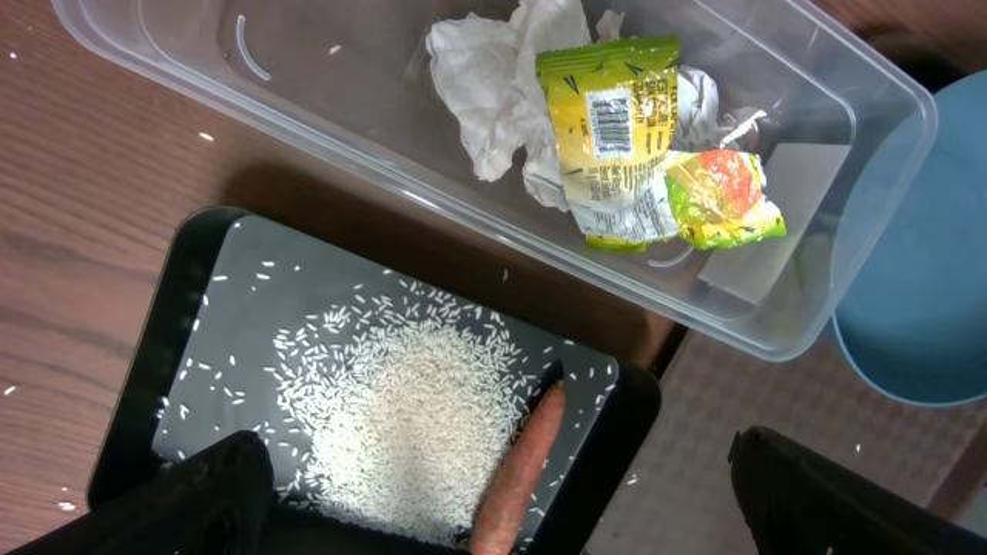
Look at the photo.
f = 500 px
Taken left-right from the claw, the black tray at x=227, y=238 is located 14.3 centimeters to the left.
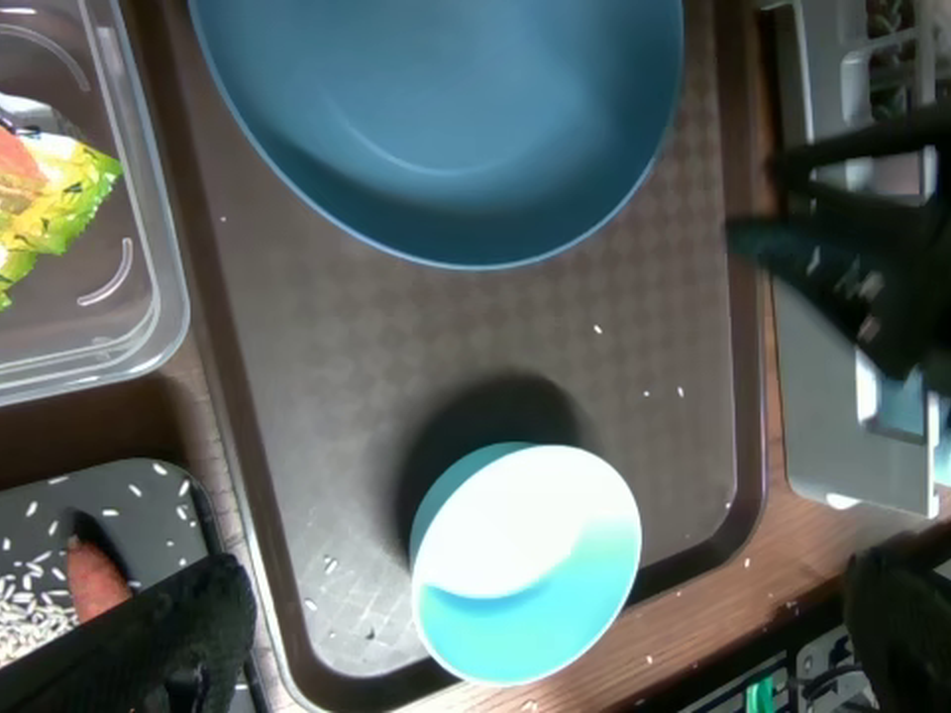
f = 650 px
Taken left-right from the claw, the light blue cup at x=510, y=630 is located 1.7 centimeters to the left.
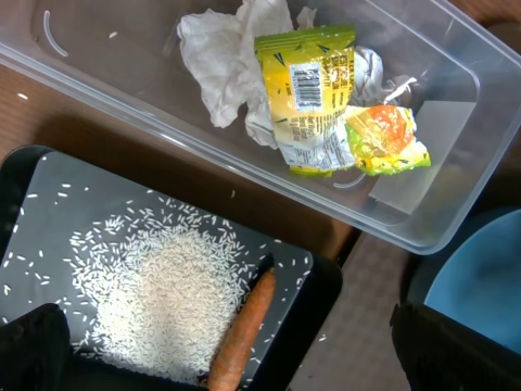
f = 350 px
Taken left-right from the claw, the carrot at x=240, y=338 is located 1.2 centimeters to the right.
